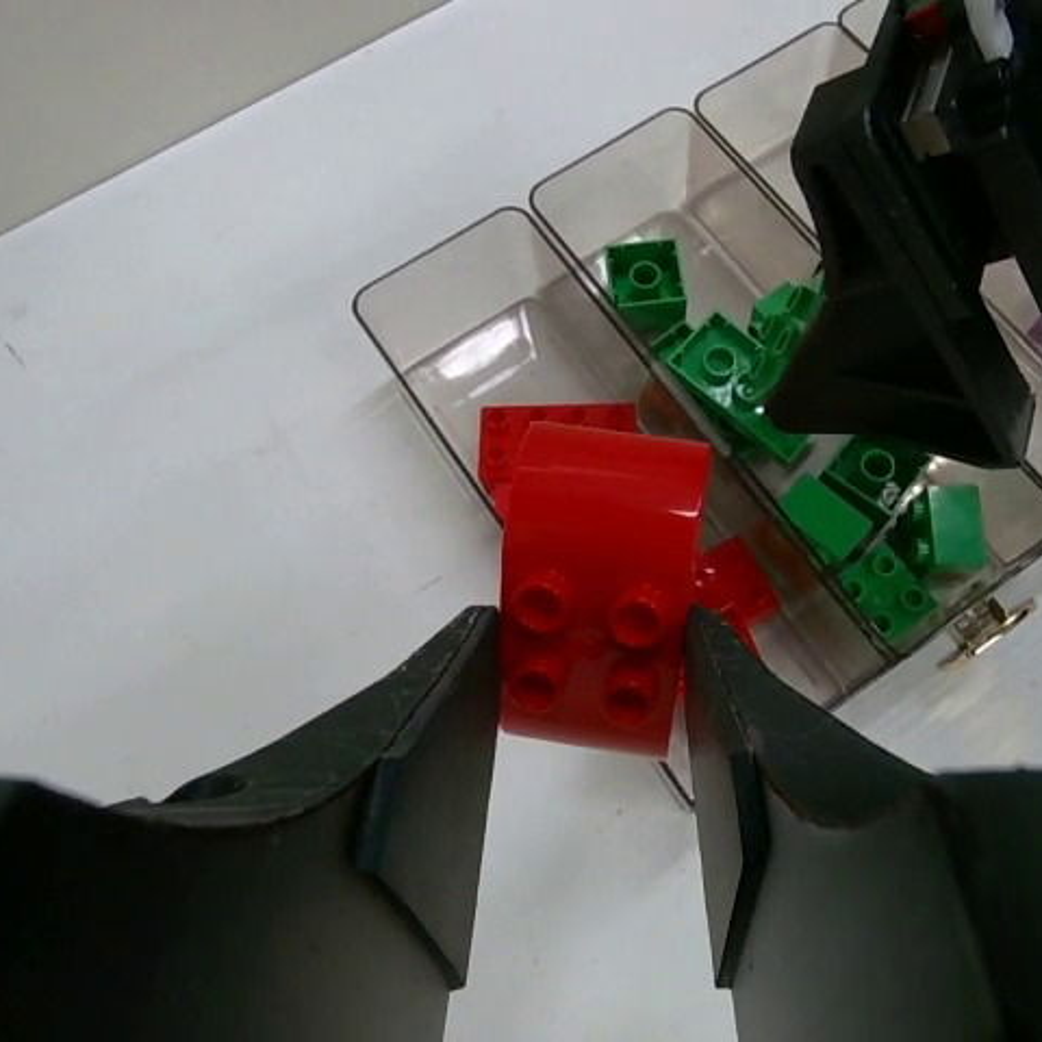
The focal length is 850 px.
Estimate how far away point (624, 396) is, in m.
0.36
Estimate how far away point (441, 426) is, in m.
0.37
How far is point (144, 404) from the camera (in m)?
0.37
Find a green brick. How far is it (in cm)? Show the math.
Location: (830, 522)
Edge pixels: (794, 487), (854, 547)
Apparent size = √((854 - 794)² + (547 - 487)²) = 85 px
Actual size ≈ 3.1 cm
Distance = focal length × actual size / apparent size = 850 × 3.1 / 85 = 31.0 cm
